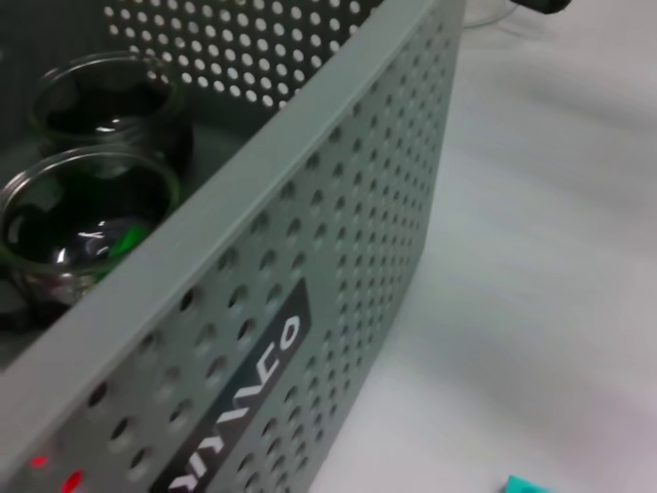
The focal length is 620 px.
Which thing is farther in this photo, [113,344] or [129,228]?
[129,228]

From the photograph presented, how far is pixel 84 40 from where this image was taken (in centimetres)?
33.8

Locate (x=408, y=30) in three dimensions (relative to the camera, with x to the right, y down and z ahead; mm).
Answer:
(18, -46, 130)

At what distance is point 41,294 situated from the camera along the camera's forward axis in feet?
0.78

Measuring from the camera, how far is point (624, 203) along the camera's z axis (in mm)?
317

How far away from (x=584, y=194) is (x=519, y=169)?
35mm

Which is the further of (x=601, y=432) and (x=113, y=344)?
(x=601, y=432)

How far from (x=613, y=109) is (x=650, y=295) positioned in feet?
0.47

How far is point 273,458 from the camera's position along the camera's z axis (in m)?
0.16

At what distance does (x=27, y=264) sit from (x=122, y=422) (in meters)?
0.16

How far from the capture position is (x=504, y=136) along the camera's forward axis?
357 mm

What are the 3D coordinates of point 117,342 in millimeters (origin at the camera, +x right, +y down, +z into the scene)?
(-25, 11, 78)

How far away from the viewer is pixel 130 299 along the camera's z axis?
0.08m

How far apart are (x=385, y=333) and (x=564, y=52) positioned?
0.27m

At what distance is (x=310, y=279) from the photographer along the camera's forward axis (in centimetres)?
14.6

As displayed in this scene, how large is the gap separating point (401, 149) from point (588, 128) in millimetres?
221

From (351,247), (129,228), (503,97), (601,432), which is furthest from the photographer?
(503,97)

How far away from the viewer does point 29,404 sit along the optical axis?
0.07 meters

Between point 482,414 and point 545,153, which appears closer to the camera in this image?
point 482,414

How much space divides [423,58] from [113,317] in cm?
12.6

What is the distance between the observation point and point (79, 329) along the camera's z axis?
79 millimetres

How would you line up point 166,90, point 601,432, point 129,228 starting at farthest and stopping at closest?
point 166,90 → point 129,228 → point 601,432

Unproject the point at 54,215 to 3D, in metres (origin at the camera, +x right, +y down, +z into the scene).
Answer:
(-0.116, -0.016, 0.274)
